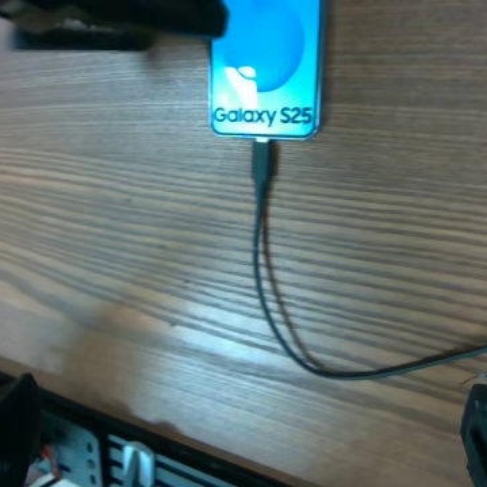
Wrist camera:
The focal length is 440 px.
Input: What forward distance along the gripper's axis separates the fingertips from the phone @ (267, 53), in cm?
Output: About 19.6 centimeters along the axis.
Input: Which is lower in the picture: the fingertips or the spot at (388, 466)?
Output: The spot at (388, 466) is lower in the picture.
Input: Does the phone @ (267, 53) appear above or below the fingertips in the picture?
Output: The phone @ (267, 53) appears above the fingertips in the picture.
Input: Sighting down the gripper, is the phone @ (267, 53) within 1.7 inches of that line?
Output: no
